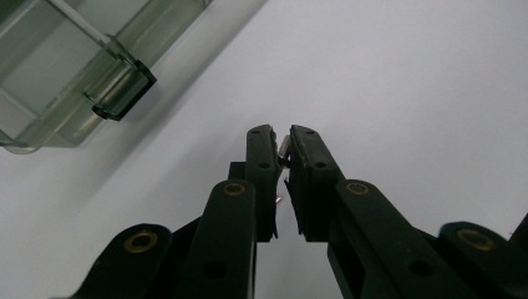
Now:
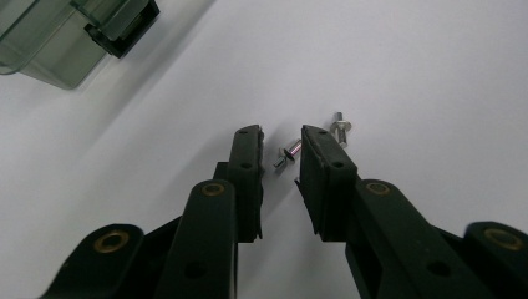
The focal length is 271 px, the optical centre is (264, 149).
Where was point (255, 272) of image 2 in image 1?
out of view
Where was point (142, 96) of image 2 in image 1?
[138, 153]
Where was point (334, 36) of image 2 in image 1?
[308, 104]
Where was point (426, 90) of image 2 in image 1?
[384, 152]
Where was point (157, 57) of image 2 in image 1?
[152, 119]
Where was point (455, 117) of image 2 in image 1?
[407, 176]
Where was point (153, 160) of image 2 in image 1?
[146, 210]
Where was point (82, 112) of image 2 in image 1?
[83, 166]
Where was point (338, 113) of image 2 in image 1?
hidden
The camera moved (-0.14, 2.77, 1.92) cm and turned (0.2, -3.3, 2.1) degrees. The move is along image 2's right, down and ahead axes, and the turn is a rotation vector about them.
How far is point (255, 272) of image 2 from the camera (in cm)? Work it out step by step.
Same point in image 1: out of view, so can't triangulate
Estimated depth ≈ 11.7 cm
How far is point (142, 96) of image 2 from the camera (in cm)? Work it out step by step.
Same point in image 1: (138, 153)
Lens distortion: small
Without the rotation = (138, 153) rotated by (-0.2, 3.3, -2.1) degrees = (157, 158)
Shift in y = 158 - 96 = 62 px
Pixels from centre = 158 - 149 = 9 px
Depth = (focal length · move down - pixels from centre · move ahead) / shift = (271 · 2.77 - 9 · 1.92) / 62 = (750.67 - 17.28) / 62 = 733.39 / 62 = 11.8 cm
